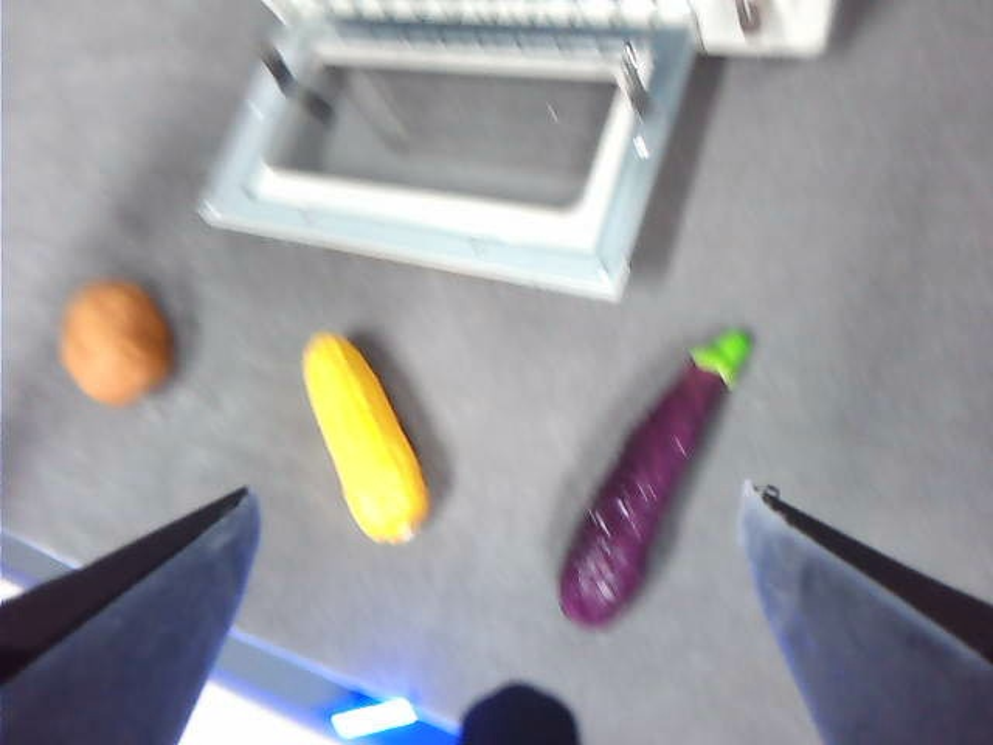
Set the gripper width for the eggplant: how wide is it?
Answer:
3.3 centimeters
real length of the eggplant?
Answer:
16.7 centimeters
